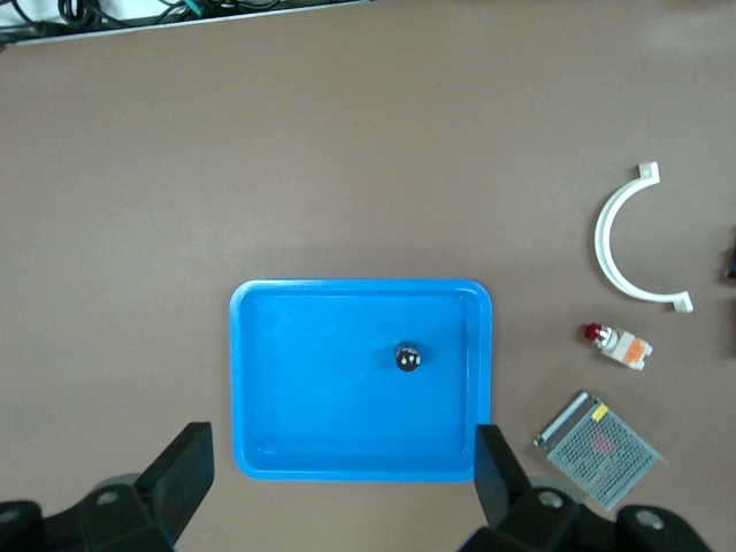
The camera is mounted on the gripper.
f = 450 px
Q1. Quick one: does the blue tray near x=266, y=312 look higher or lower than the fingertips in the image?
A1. Higher.

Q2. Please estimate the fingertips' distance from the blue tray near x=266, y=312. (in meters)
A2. ~0.449m.

